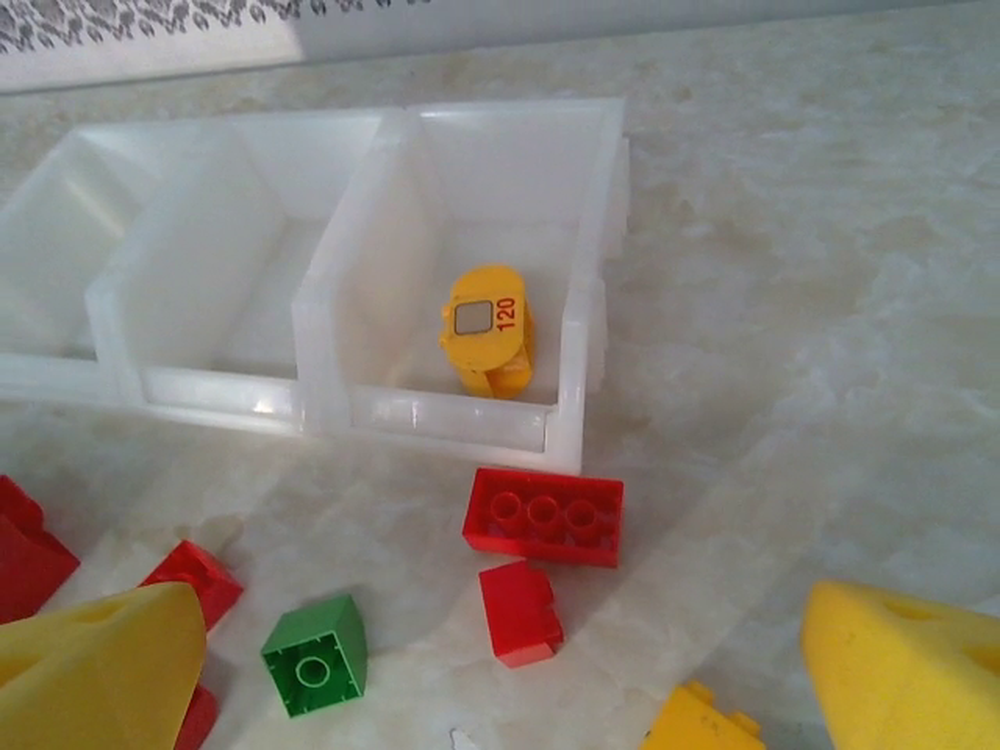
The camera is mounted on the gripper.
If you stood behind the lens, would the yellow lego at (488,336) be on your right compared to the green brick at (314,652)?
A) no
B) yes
B
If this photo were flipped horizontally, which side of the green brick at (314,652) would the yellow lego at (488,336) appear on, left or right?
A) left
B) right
A
